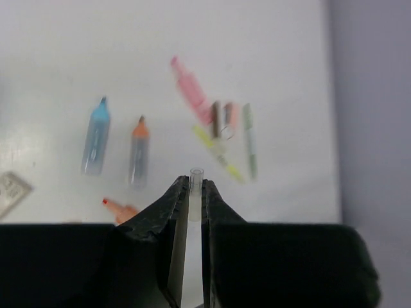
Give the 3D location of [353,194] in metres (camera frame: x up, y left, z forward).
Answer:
(-0.097, -0.374, 0.632)

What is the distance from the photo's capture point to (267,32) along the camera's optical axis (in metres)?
0.488

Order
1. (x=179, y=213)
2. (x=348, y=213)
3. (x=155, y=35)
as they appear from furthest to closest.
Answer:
(x=348, y=213)
(x=155, y=35)
(x=179, y=213)

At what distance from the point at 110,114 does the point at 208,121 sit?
6.11 inches

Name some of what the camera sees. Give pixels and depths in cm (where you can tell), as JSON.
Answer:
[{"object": "green pen", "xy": [249, 142], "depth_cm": 47.0}, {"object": "yellow pen", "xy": [218, 152], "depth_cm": 43.7}, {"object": "short clear plastic tube", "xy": [196, 174]}, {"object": "blue marker", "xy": [96, 138], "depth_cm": 33.0}, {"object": "orange-tipped marker", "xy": [137, 153], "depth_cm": 35.6}, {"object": "pink marker", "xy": [191, 91], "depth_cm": 40.0}]

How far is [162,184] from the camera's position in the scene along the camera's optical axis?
387 mm

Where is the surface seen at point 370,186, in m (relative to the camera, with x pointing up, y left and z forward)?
(-0.070, -0.392, 0.593)

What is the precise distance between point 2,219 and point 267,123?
43.4cm

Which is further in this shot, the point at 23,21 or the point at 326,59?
the point at 326,59

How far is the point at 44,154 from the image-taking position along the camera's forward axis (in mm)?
308

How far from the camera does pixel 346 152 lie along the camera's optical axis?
62.7 centimetres

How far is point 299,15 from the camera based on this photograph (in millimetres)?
533

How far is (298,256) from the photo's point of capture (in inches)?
1.25

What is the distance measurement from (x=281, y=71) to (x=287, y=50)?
0.160ft

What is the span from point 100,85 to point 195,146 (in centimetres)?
16.6

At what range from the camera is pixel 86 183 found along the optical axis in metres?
0.333

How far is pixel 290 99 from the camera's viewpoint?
52.3cm

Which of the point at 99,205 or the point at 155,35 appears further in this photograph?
the point at 155,35
